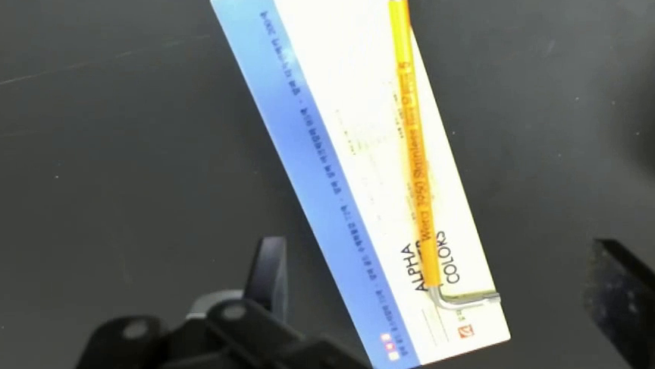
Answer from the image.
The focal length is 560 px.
Input: Between the spot at x=249, y=156 and the rod at pixel x=412, y=137, what's the distance? Answer in m. Leave out the unit.
Output: 0.10
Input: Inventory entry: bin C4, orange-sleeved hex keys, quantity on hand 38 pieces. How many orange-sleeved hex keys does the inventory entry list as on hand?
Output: The entry lists 38 pieces on hand.
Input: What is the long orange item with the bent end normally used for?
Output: It is a hex key, normally used for tightening or loosening screws with hexagonal sockets.
Input: Compute the depth of the spot at x=11, y=209 in camera coordinates. Answer in m. Leave out the unit.
Output: 0.31
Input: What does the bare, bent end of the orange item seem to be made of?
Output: It seems to be made of shiny metal.
Input: Check whether the spot at x=609, y=258 lies at a greater depth than the spot at x=559, y=226.
Output: no
Input: Estimate the camera's range to the rod at pixel x=412, y=137. Answer in m. Leave out the unit.
Output: 0.25
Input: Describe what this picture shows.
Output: An orange-sleeved L-shaped hex key lies on a blue and white printed strip on a dark surface, with black gripper fingers at the edges.
